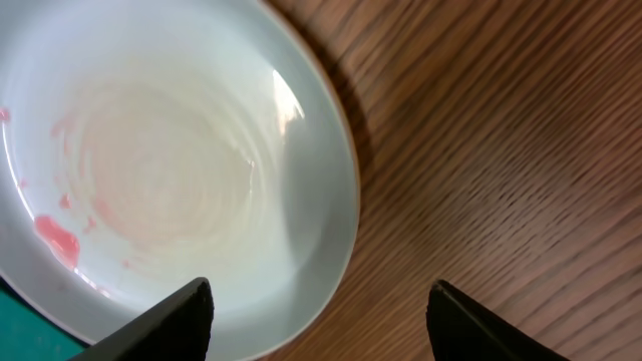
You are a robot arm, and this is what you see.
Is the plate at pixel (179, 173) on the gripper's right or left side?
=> left
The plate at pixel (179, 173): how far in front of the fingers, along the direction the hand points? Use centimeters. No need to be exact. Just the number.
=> 7
